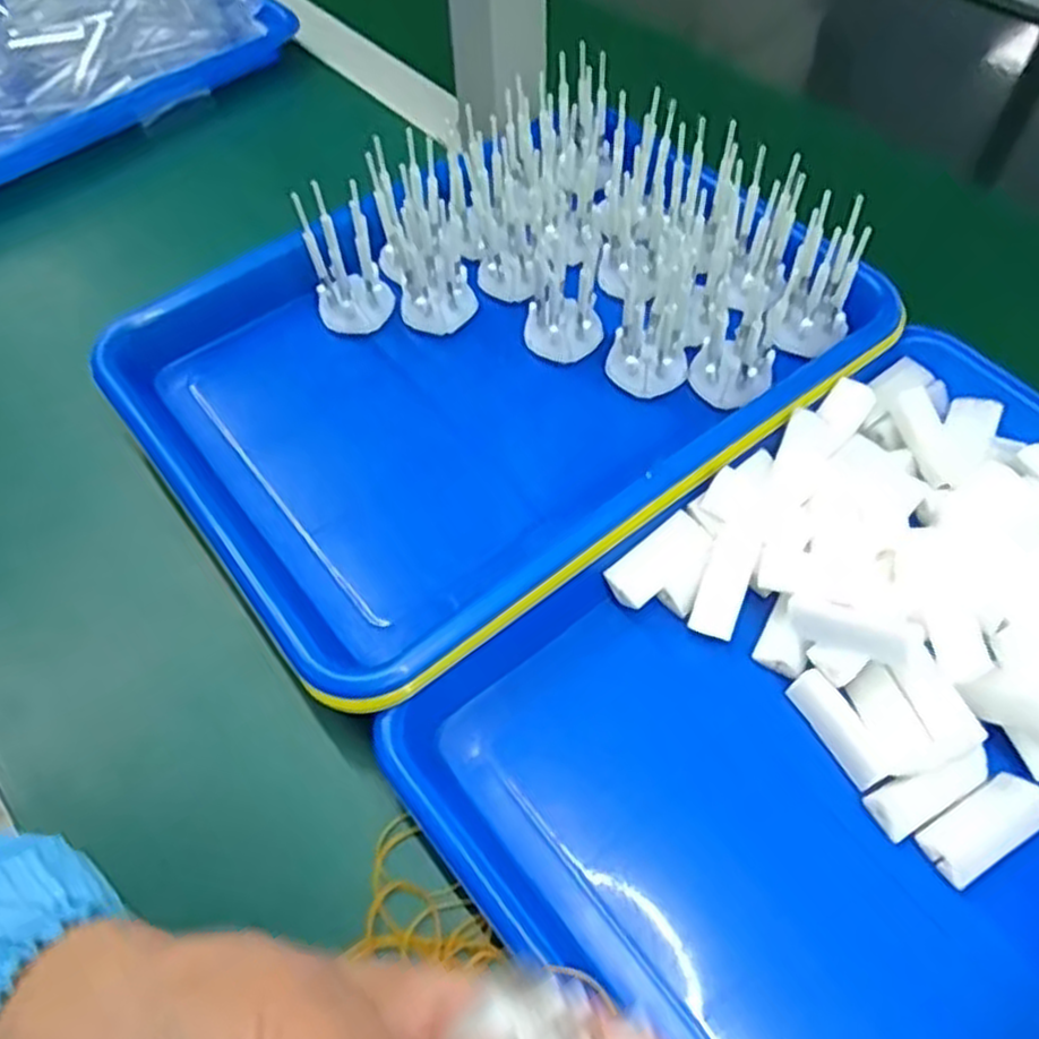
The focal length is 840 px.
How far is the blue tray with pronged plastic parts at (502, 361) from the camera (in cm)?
39.9
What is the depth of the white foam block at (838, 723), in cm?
32.3
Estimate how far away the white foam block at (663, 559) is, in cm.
35.2
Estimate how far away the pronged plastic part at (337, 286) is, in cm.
41.3
